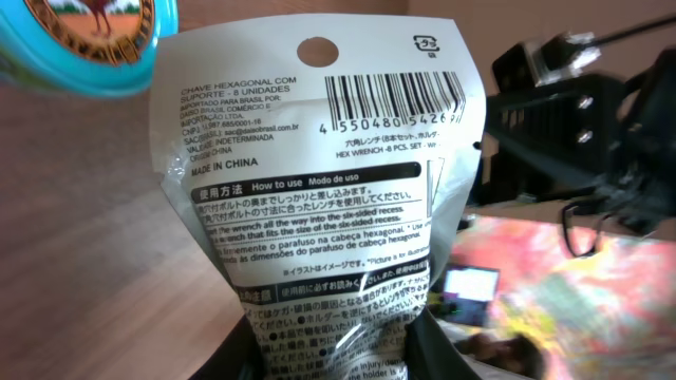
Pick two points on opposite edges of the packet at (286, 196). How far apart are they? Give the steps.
Actual span ≈ 6.3 cm
Edges: (168, 196), (466, 196)
Apparent span = 466 - 168 = 298 px
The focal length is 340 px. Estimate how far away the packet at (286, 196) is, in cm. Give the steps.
Distance from the camera = focal length · actual span / apparent span = 340 · 6.3 / 298 = 7.2 cm
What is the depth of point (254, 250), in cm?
6.6
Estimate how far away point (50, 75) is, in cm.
11.1
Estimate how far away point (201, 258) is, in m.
0.243
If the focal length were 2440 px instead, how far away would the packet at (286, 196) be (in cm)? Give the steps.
Distance from the camera = focal length · actual span / apparent span = 2440 · 6.3 / 298 = 51.6 cm
